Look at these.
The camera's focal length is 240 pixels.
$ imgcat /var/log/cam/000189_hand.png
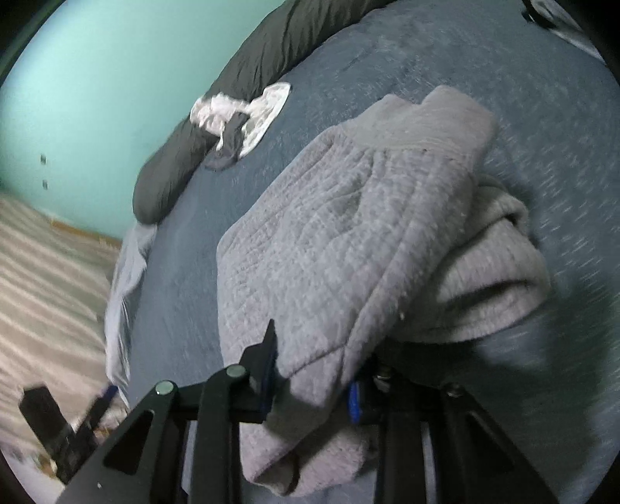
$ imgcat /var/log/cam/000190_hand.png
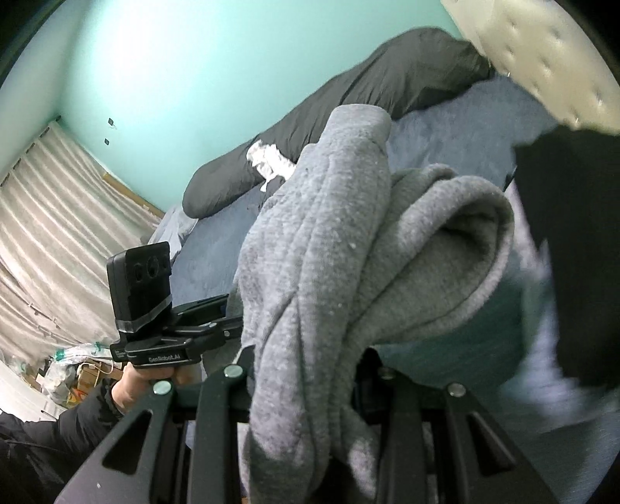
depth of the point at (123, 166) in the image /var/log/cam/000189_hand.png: 1072mm
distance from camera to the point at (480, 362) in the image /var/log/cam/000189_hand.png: 107mm
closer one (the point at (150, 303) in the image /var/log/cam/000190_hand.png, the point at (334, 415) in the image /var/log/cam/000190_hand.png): The point at (334, 415) in the image /var/log/cam/000190_hand.png
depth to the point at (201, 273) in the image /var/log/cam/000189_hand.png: 485mm
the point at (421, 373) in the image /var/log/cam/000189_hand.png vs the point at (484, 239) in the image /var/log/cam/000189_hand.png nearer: The point at (484, 239) in the image /var/log/cam/000189_hand.png
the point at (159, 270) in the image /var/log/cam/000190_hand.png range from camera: 204mm
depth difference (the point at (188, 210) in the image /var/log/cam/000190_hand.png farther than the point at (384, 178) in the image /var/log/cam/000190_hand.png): 1331mm
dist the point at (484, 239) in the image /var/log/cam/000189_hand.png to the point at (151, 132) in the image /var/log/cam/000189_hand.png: 1477mm
